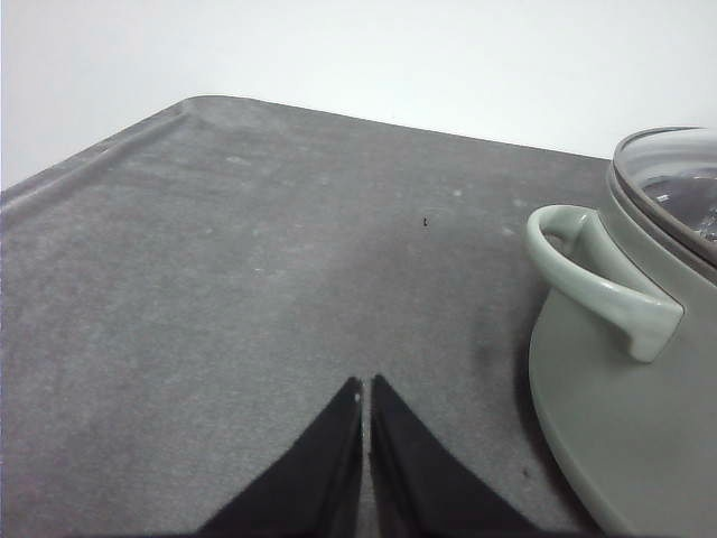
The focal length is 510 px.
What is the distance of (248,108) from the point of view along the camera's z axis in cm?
71.2

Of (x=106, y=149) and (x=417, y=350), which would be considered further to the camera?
(x=106, y=149)

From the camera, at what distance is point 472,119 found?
0.703 m

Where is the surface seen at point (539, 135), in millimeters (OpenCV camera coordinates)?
(229, -183, 703)

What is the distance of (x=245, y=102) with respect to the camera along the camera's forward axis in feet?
2.401

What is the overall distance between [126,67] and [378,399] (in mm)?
768

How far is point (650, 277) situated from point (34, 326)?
31.9 cm

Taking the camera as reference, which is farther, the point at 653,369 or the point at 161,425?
the point at 161,425

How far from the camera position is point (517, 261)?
1.426ft

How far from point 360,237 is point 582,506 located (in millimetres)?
264

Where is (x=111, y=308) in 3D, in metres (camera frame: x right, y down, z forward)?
(-0.163, 0.025, 0.320)

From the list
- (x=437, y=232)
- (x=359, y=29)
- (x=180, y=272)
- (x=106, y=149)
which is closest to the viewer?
(x=180, y=272)

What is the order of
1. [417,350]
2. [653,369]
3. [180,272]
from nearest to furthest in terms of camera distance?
[653,369], [417,350], [180,272]

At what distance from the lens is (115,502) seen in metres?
0.217

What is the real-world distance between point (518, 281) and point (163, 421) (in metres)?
0.276

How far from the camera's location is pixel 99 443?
24.0 cm

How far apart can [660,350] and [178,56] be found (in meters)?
0.721

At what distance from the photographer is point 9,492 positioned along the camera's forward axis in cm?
21.4

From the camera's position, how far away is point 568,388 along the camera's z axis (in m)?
0.224

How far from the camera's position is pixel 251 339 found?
1.026ft

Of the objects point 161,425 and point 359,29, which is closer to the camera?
point 161,425

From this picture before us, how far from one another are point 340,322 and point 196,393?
10.2 cm

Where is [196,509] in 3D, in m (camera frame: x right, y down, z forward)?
(-0.076, 0.103, 0.220)
